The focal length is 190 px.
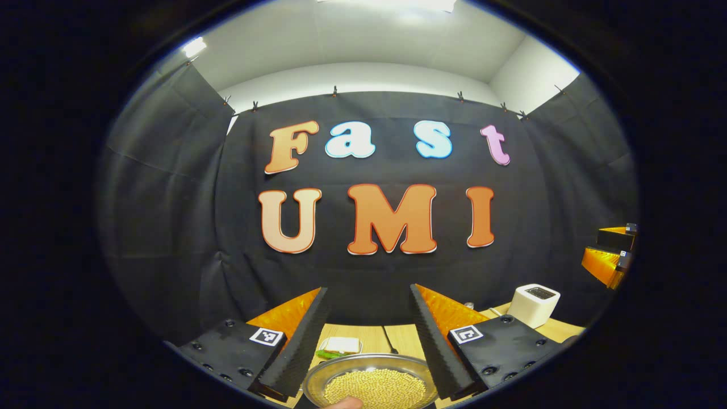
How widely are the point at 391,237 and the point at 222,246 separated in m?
0.774

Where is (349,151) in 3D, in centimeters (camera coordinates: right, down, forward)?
(-6.0, -27.0, 76.2)

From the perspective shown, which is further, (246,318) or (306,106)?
(306,106)

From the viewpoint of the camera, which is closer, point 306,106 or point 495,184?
point 495,184

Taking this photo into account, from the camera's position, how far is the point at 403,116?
0.809 metres

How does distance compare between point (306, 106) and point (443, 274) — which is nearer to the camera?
point (443, 274)

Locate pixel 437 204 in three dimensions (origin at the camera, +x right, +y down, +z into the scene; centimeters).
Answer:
(29.4, -0.6, 67.7)

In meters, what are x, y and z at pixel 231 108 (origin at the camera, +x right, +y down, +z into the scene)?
(-0.945, -0.793, 0.852)

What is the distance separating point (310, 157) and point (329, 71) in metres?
1.303

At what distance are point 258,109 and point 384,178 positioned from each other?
3.274 feet

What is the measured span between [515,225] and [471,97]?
1362 mm

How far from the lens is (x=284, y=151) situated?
2.567 ft

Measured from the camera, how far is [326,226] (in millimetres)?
695

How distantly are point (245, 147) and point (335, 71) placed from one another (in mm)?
1223

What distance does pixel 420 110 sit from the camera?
2.698 feet

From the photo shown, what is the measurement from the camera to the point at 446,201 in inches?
26.63

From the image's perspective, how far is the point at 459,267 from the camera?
2.087ft

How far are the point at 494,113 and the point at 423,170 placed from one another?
0.789m

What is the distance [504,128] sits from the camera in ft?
2.494

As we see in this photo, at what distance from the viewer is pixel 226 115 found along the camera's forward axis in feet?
2.636

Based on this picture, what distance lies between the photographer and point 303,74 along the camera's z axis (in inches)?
49.28
